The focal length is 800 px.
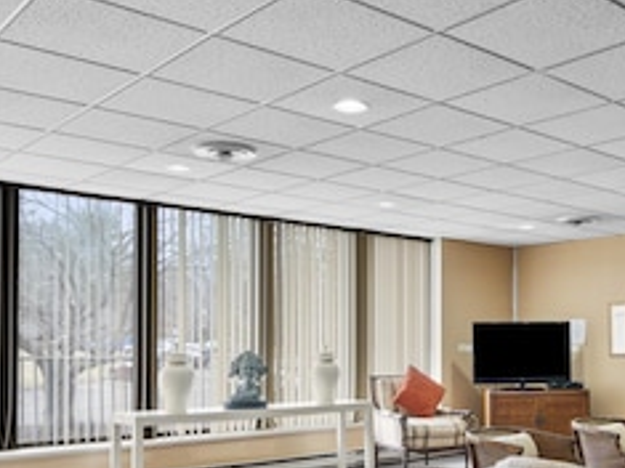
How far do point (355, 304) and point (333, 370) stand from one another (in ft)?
4.53

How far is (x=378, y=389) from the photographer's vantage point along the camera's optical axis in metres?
8.08

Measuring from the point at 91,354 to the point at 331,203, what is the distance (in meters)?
2.40

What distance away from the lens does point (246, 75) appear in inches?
157

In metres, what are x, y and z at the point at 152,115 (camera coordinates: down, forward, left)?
(-0.62, 4.72, 0.85)

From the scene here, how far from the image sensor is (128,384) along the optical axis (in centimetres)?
714

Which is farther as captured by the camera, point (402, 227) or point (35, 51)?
point (402, 227)

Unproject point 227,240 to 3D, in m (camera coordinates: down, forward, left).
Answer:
(0.09, 7.82, 0.76)

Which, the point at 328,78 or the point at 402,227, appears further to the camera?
the point at 402,227

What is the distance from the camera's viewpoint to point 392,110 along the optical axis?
4433mm

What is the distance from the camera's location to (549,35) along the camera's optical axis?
3.33 meters

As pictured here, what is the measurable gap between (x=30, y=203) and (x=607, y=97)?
4.71m

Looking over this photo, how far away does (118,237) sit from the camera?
7.26 metres

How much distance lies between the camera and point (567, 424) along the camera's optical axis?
332 inches

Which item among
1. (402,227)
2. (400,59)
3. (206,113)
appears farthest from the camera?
(402,227)

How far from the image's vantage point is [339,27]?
133 inches

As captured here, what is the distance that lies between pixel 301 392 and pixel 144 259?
2080 mm

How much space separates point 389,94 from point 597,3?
1337 mm

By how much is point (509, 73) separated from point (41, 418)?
484 cm

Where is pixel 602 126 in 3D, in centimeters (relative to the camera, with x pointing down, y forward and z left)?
(-62, 456, -168)

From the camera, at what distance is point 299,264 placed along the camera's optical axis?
8280 millimetres

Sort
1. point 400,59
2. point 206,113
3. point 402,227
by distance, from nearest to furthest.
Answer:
point 400,59 < point 206,113 < point 402,227
